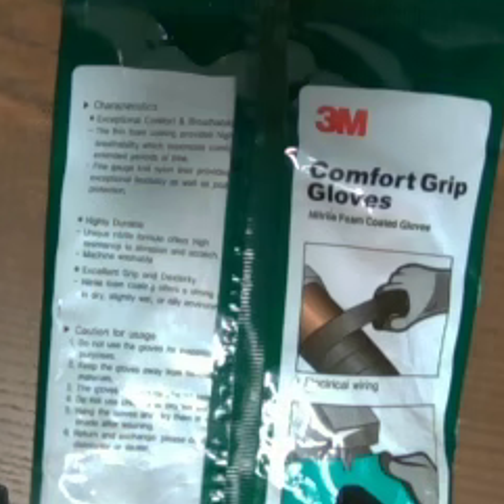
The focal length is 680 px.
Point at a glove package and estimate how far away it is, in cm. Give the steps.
Pixel: (287, 72)
Endpoints: (47, 287), (471, 320)
Size in the image = √((471 - 47)² + (320 - 287)²) = 425 px
Actual size ≈ 13.3 cm
Depth = focal length · actual size / size in the image = 680 · 13.3 / 425 = 21.3 cm
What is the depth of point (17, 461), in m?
0.22
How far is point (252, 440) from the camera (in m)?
0.21
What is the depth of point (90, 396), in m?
0.21
